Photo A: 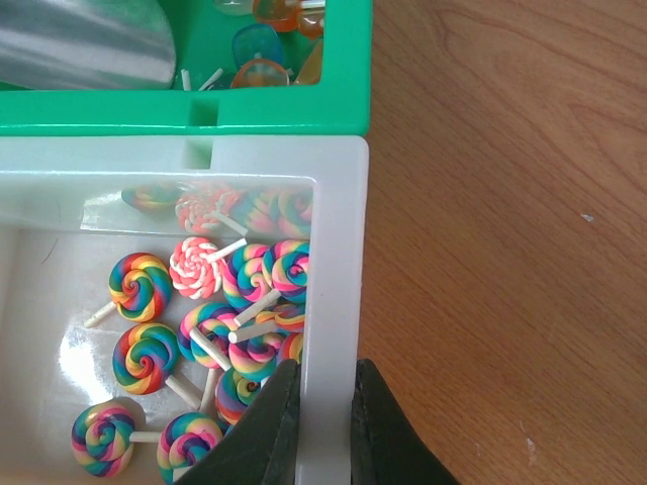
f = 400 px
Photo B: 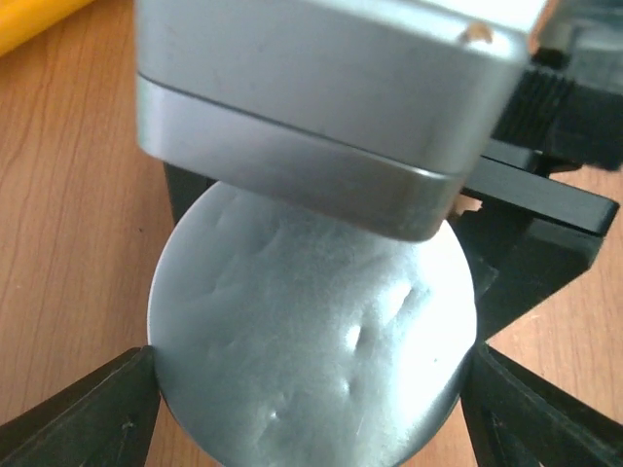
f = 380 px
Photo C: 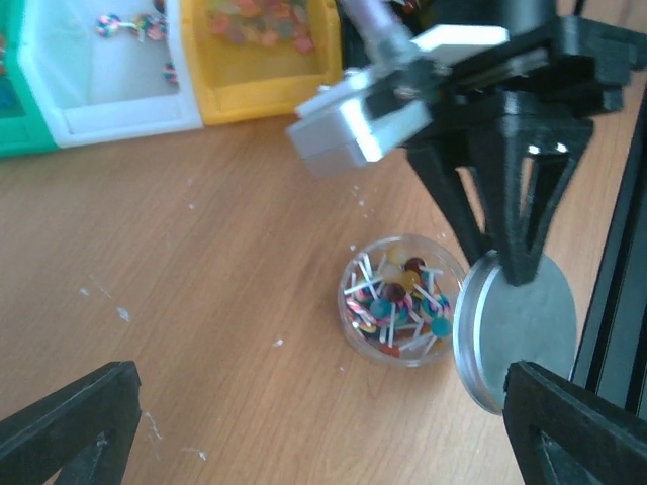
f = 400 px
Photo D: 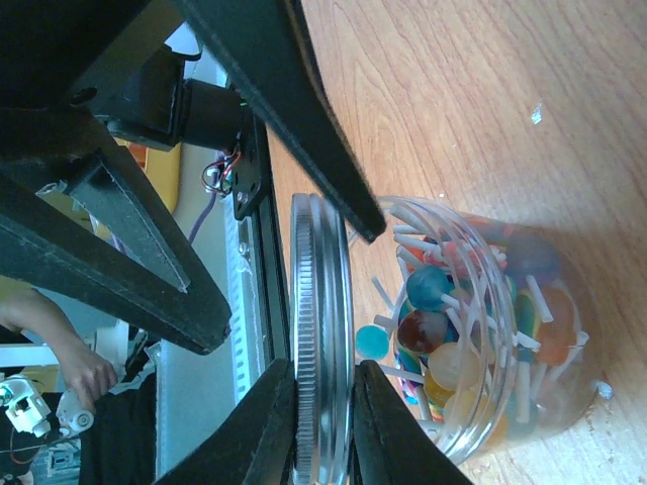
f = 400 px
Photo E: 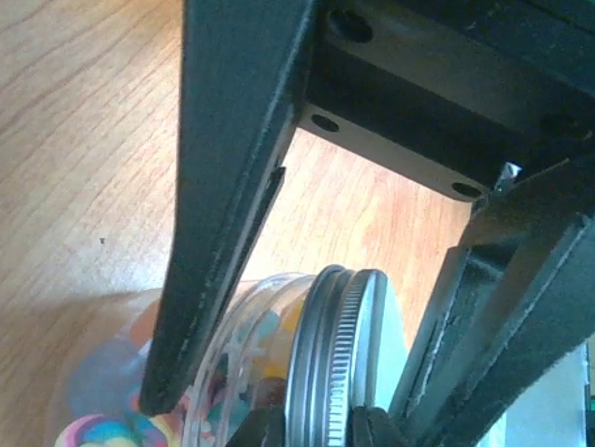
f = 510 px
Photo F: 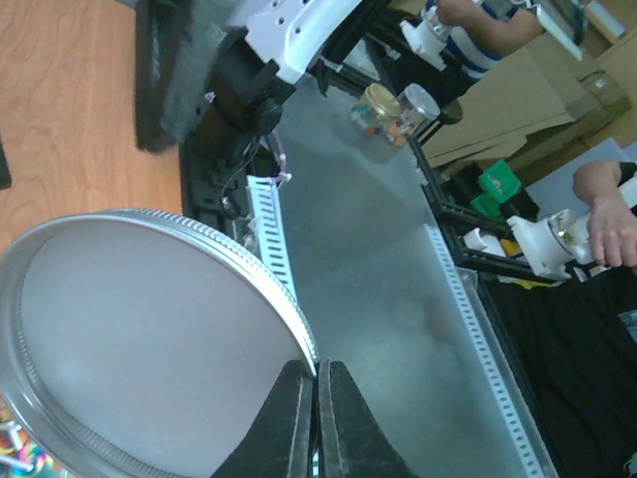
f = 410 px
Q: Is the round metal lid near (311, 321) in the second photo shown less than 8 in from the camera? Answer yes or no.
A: yes
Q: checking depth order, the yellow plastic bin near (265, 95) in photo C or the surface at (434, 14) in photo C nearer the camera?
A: Looks like the surface at (434, 14) in photo C.
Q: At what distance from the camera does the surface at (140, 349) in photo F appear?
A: Depth: 3.9 in.
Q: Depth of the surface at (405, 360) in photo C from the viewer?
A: About 10.7 in from the camera.
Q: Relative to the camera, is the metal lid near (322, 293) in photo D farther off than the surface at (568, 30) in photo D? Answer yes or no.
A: no
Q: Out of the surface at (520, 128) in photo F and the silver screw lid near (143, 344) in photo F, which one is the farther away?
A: The surface at (520, 128) in photo F is more distant.
